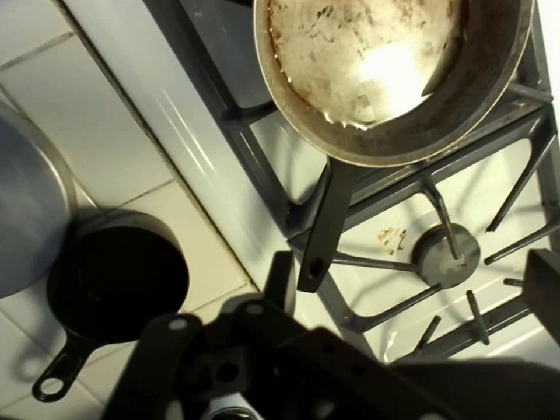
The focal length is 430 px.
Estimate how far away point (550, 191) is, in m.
0.430
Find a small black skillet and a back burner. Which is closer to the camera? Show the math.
Small black skillet: pixel (119, 275), depth ≈ 32.4 cm
Back burner: pixel (445, 256), depth ≈ 42.1 cm
Comparison: 32.4 < 42.1
Answer: small black skillet
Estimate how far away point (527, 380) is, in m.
0.090
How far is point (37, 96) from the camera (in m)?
0.279
